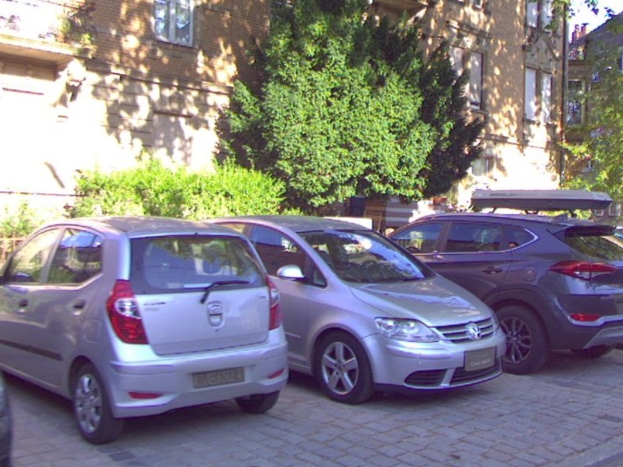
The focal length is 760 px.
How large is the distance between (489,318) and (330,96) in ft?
37.0

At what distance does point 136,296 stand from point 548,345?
14.7 ft

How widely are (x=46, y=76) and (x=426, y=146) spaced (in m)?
8.75

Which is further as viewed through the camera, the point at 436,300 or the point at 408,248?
the point at 408,248

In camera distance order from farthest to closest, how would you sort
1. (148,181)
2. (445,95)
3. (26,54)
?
(445,95), (26,54), (148,181)

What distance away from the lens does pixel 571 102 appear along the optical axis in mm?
31586

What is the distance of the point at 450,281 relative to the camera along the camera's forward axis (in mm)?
7108

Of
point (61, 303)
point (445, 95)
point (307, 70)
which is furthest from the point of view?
point (445, 95)

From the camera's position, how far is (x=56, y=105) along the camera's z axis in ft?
53.6

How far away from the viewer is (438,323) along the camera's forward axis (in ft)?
20.8

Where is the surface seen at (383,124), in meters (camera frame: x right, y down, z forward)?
(1.65, -2.38, 17.26)

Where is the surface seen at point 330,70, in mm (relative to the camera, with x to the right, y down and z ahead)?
(428, -3525, 17014)

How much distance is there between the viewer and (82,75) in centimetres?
1690

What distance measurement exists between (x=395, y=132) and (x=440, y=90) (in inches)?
68.0

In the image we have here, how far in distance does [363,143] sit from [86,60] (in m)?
6.40

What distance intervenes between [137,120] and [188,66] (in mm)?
2058

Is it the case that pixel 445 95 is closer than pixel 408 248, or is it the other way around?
pixel 408 248

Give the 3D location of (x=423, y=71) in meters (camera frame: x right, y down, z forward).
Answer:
(2.64, -3.68, 17.86)

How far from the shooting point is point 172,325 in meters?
5.26

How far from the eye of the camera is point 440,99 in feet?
60.9

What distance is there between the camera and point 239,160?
1921cm

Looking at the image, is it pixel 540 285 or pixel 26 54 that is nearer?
pixel 540 285

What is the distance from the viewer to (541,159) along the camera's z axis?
29.9m
